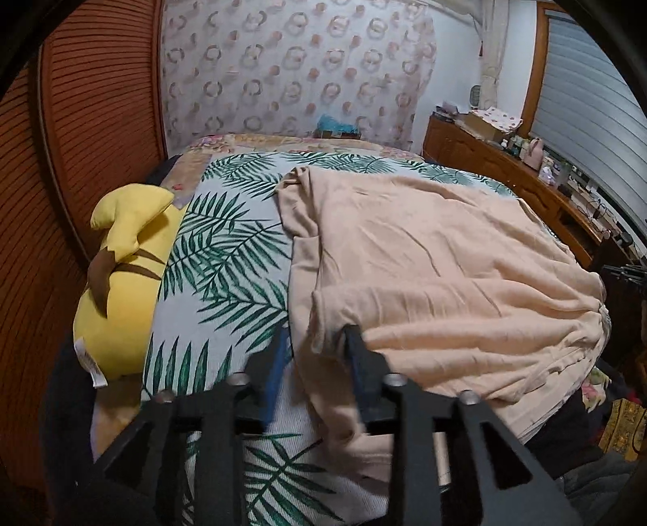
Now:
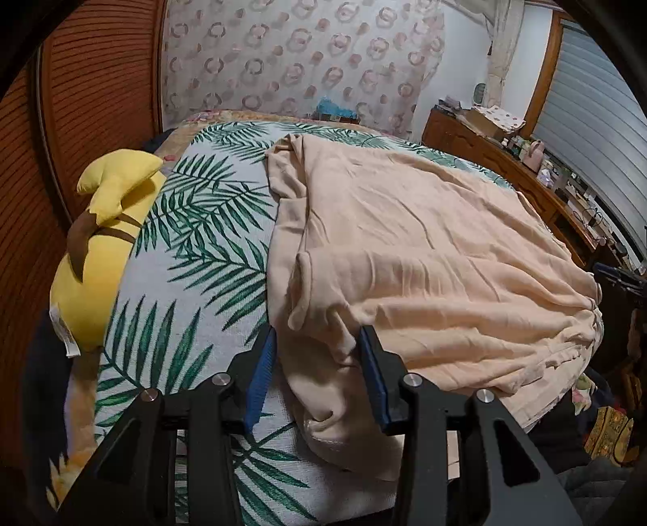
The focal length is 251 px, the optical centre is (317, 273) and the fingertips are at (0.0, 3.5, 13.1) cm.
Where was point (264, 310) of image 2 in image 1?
[289, 344]
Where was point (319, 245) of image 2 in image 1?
[333, 283]
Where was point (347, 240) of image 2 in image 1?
[358, 275]
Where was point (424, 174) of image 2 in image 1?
[427, 195]
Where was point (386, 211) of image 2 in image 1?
[393, 243]
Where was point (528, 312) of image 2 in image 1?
[530, 324]
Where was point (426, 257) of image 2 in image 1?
[430, 285]
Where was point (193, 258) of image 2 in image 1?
[219, 300]
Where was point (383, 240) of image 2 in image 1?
[391, 272]
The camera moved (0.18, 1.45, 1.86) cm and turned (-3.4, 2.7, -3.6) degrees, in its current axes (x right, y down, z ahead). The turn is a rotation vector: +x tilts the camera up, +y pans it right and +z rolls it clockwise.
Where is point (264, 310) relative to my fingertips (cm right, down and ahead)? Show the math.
Match in image 1: (289, 344)
Lens distortion: too large to triangulate
Depth ≈ 13.7 cm
Right of the camera = (x − centre x) × depth ÷ focal length = (264 − 317) × 13.7 ÷ 251 = -2.9 cm
Down from the camera = (y − centre y) × depth ÷ focal length = (310 − 273) × 13.7 ÷ 251 = 2.0 cm
Offset = (right, down, depth) − fingertips = (-2.9, 2.0, 13.7) − (0.0, 3.5, 13.1) = (-2.9, -1.5, 0.6) cm
Is that point where the fingertips would close? maybe
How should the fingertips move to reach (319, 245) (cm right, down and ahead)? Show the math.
Match in image 1: (333, 283)
Lens distortion: small
With the camera's turn undone = (333, 283) rotated by (3.4, -2.7, 3.6) degrees = (321, 269)
Shift in y = 269 − 245 = 24 px
Pixels from centre = 269 − 273 = -4 px
Depth = (focal length × move down − pixels from centre × move ahead) ÷ shift = (251 × 1.45 − (-4) × 1.86) ÷ 24 = (363.95 − (-7.44)) ÷ 24 = 371.39 ÷ 24 = 15.5 cm
Right of the camera = (x − centre x) × depth ÷ focal length = (319 − 317) × 15.5 ÷ 251 = 0.1 cm
Down from the camera = (y − centre y) × depth ÷ focal length = (245 − 273) × 15.5 ÷ 251 = -1.7 cm
Offset = (right, down, depth) − fingertips = (0.1, -1.7, 15.5) − (0.0, 3.5, 13.1) = (0.1, -5.2, 2.4) cm
Is that point where the fingertips would close? no
